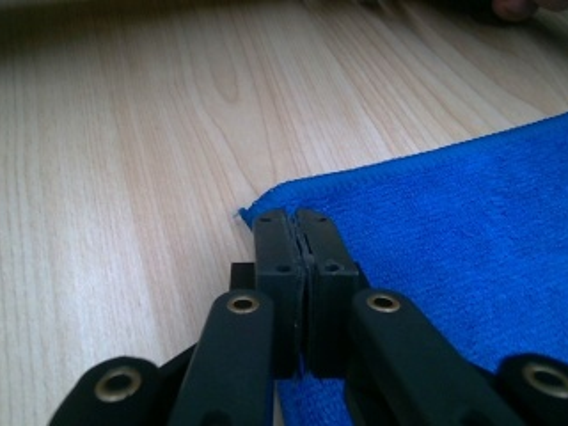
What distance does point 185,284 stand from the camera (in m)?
0.110

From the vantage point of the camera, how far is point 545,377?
2.25 inches

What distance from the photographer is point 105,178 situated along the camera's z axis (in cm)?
12.2

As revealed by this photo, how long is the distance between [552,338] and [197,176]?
0.349 ft

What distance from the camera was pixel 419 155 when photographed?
0.434ft

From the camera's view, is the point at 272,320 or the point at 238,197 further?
the point at 238,197

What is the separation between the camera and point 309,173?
13.2 cm

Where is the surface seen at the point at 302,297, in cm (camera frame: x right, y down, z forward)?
(0.4, 1.7, 7.8)

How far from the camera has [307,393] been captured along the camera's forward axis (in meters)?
0.083

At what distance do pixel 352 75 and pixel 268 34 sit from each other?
0.132 ft

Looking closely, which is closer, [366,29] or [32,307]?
[32,307]

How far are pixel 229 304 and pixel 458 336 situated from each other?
0.189 feet

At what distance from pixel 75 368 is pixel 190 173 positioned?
66mm

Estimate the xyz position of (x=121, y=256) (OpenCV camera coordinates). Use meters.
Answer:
(-0.048, 0.013, 0.111)

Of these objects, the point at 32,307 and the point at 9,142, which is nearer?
the point at 32,307

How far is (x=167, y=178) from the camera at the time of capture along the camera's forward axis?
125 millimetres

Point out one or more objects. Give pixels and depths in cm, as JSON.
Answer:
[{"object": "cloth", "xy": [504, 220], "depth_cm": 11.4}]

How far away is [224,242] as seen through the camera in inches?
4.64
